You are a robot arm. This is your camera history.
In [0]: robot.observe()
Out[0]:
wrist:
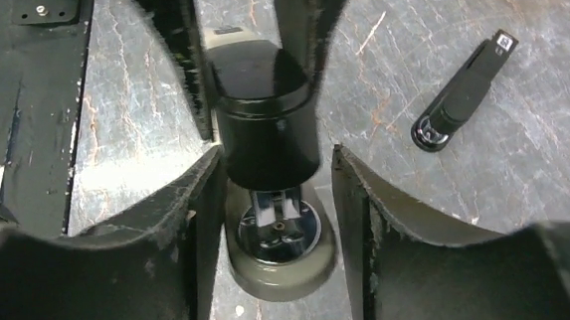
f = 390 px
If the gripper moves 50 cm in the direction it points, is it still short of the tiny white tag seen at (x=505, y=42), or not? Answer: no
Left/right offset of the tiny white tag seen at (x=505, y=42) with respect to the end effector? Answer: right 22.8 cm
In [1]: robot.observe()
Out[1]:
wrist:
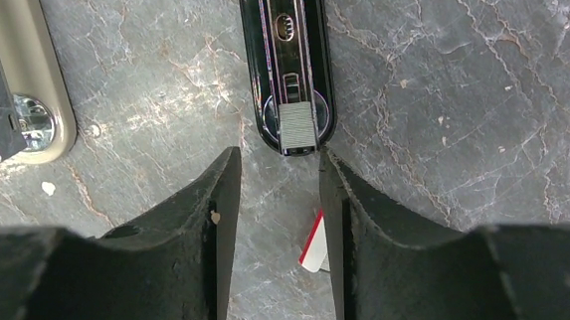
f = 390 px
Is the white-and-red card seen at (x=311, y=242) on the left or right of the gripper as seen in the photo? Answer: right
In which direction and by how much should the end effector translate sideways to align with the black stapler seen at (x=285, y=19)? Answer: right 0.3 cm
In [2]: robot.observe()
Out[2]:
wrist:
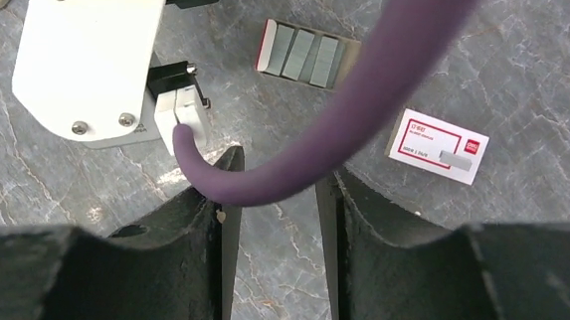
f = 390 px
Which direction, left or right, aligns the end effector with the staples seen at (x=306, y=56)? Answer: right
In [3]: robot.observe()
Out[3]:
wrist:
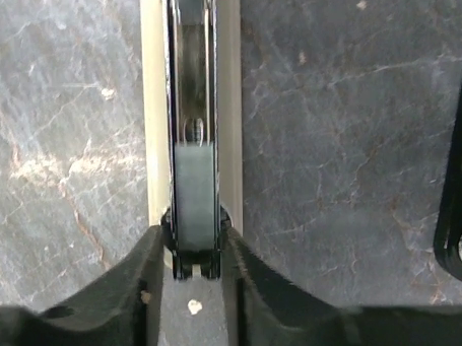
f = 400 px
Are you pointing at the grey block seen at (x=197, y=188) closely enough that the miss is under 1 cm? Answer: no
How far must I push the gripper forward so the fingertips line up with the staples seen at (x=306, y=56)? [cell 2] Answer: 13.1 cm
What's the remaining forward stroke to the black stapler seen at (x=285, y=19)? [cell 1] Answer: 3.4 cm
